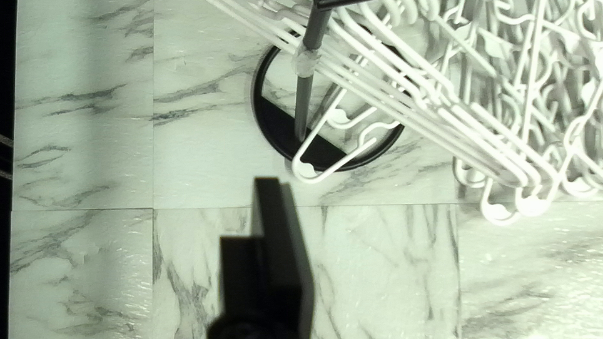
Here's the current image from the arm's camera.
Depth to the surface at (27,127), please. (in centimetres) 71.9cm
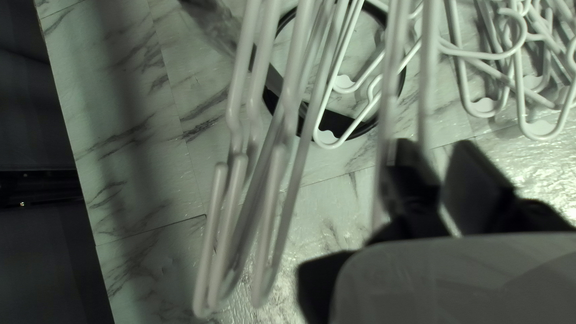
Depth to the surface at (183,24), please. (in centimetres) 42.6cm
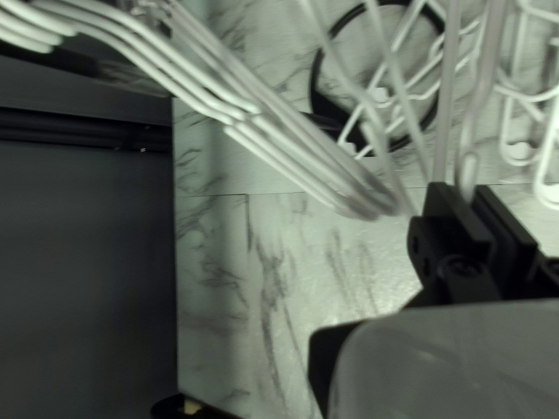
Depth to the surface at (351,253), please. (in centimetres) 46.5cm
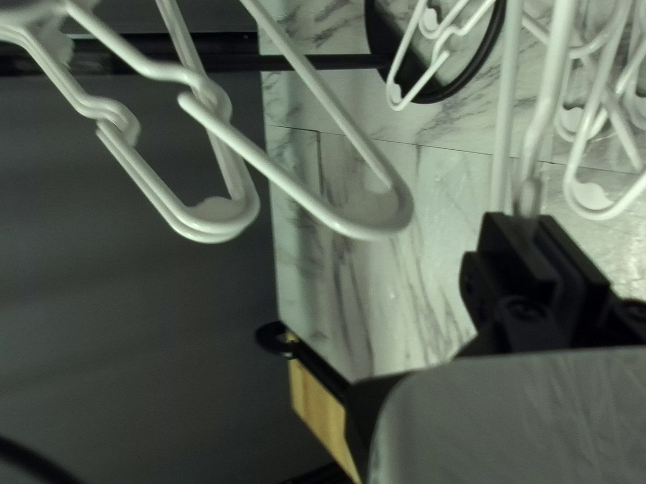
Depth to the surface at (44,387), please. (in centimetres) 73.8cm
